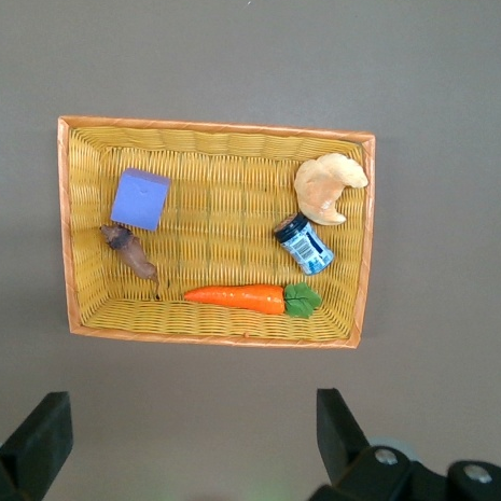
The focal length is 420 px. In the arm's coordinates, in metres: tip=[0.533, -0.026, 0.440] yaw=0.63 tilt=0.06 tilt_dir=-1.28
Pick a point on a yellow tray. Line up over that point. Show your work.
Yellow tray: pixel (232, 172)
Where the gripper would land: (219, 231)
Offset right in the picture ≈ 0.018 m
Offset up in the picture ≈ 0.083 m
Picture right, in the arm's axes = (cos(yaw), sin(yaw)) = (cos(0.63), sin(0.63)) = (0.808, 0.589)
Picture up, in the arm's axes = (-sin(yaw), cos(yaw)) = (-0.589, 0.808)
Move = offset right × picture right + offset up × picture up = 0.018 × (0.808, 0.589) + 0.083 × (-0.589, 0.808) = (-0.034, 0.078) m
Goal = tip + move = (0.533, -0.026) + (-0.034, 0.078) = (0.499, 0.052) m
Length of the move = √((-0.034)² + 0.078²) = 0.085 m
Lined up already (within 0.02 m)? 0.085 ≥ 0.02, so no
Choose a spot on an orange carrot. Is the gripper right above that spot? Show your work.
Orange carrot: pixel (265, 298)
Where the gripper would land: (219, 231)
Offset right in the picture ≈ 0.064 m
Offset up in the picture ≈ -0.091 m
Picture right, in the arm's axes = (cos(yaw), sin(yaw)) = (cos(0.63), sin(0.63)) = (0.808, 0.589)
Picture up, in the arm's axes = (-sin(yaw), cos(yaw)) = (-0.589, 0.808)
Move = offset right × picture right + offset up × picture up = 0.064 × (0.808, 0.589) + (-0.091) × (-0.589, 0.808) = (0.105, -0.036) m
Goal = tip + move = (0.533, -0.026) + (0.105, -0.036) = (0.638, -0.062) m
Length of the move = √(0.105² + (-0.036)²) = 0.111 m
Lined up (within 0.02 m)? 0.111 ≥ 0.02, so no
